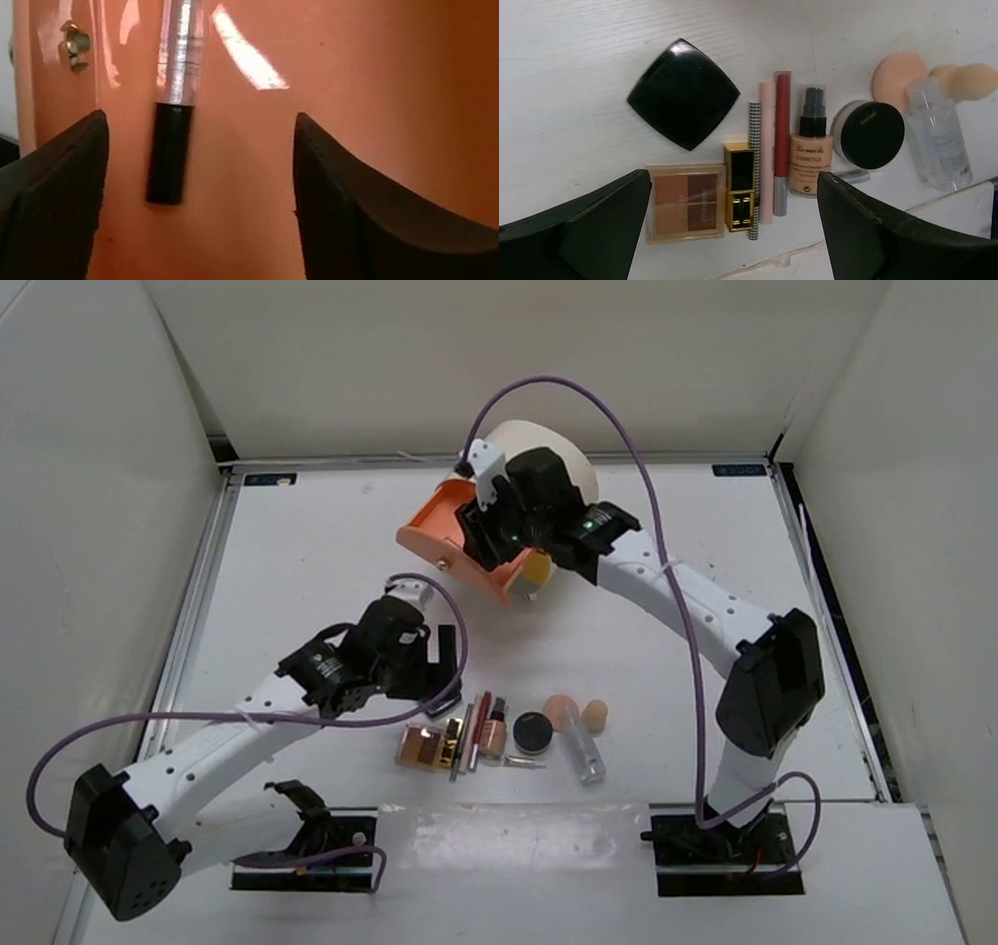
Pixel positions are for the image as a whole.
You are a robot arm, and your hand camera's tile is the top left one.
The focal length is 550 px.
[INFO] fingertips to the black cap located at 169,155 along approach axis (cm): 1
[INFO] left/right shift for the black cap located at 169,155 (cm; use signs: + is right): -1
